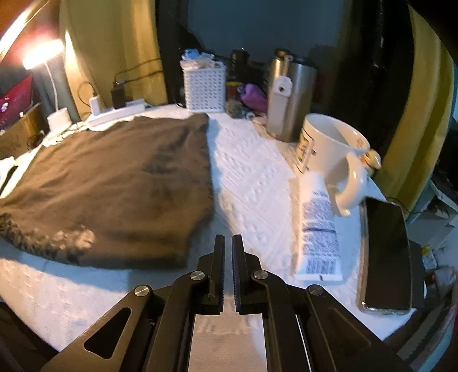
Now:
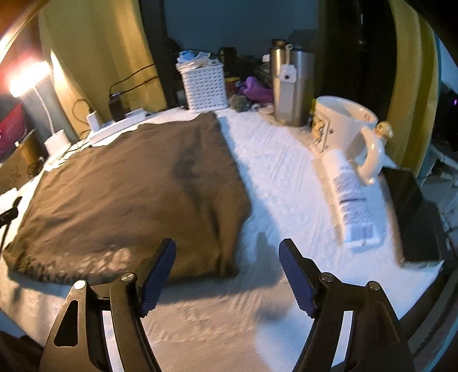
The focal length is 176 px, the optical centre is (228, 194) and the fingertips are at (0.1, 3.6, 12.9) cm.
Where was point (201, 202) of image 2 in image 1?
[168, 196]
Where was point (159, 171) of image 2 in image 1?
[140, 163]
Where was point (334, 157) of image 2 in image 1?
[310, 180]
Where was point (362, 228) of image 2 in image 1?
[323, 262]
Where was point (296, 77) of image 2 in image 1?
[292, 90]
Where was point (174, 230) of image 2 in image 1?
[137, 219]
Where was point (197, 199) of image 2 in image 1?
[165, 193]
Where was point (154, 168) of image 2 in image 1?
[136, 159]
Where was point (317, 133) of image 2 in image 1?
[300, 152]
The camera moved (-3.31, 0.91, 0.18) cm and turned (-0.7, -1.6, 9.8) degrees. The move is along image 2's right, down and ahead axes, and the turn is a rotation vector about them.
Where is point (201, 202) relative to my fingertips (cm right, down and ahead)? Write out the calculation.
Same point in image 1: (168, 196)
Lens distortion: too large to triangulate
Depth ≈ 18.7 cm
Right of the camera = (x - centre x) * depth / focal length = (201 - 228) * 18.7 / 176 = -2.9 cm
Down from the camera = (y - centre y) * depth / focal length = (202 - 194) * 18.7 / 176 = 0.8 cm
Offset = (right, down, depth) - fingertips = (-2.9, 0.8, 18.7) - (0.1, 3.6, 12.9) = (-3.0, -2.8, 5.8) cm
Between the fingers? no
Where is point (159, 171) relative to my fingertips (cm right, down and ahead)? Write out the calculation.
Same point in image 1: (140, 163)
Lens distortion: too large to triangulate
Depth ≈ 22.7 cm
Right of the camera ≈ -9.4 cm
Down from the camera ≈ -3.1 cm
Offset = (right, down, depth) - fingertips = (-9.4, -3.1, 22.7) - (0.1, 3.6, 12.9) = (-9.5, -6.7, 9.8) cm
Between the fingers? no
